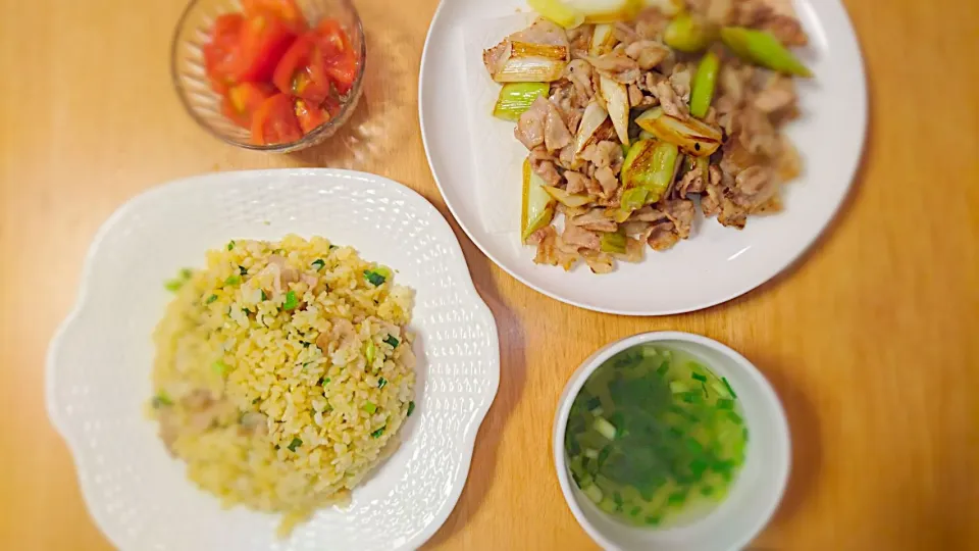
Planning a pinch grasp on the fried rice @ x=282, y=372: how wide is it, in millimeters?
142 mm

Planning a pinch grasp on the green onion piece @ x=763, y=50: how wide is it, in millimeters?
19 mm

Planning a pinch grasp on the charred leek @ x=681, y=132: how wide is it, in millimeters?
14 mm

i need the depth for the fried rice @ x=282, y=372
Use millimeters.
434 mm

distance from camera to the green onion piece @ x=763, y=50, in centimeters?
44.8 cm

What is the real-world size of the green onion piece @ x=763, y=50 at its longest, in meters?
0.055 m

